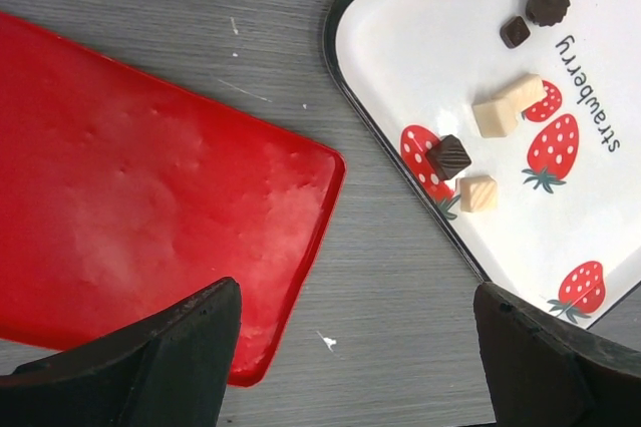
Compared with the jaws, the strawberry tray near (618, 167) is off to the right.
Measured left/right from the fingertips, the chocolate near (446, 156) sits 7 centimeters right.
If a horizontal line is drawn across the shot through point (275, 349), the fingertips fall above it.
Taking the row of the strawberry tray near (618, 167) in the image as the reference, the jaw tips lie below it.
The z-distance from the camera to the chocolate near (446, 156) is 33 centimeters.
